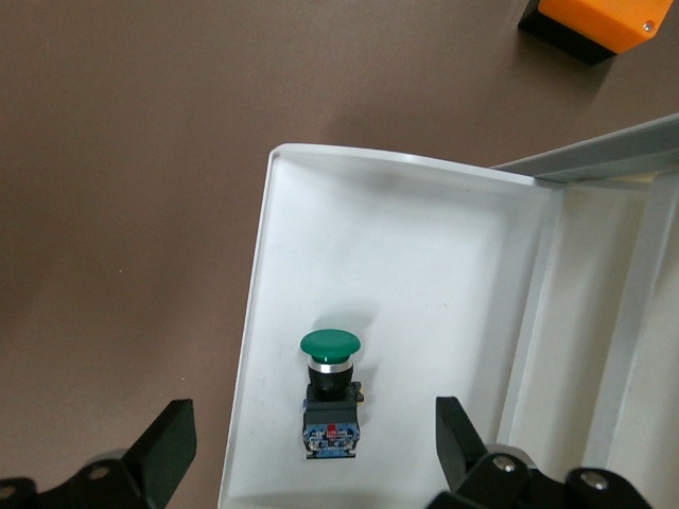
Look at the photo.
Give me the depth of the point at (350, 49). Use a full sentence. Measured from the camera, the point at (350, 49) is 339 mm away.
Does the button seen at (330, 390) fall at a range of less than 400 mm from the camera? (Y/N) Y
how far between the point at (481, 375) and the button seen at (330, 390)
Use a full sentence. The Euclidean distance from the point at (481, 375) to the button seen at (330, 390) measures 111 mm.
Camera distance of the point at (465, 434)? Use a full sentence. Seen from the camera, the point at (465, 434) lies at a depth of 120 mm.
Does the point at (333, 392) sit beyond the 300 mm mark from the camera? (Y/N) N
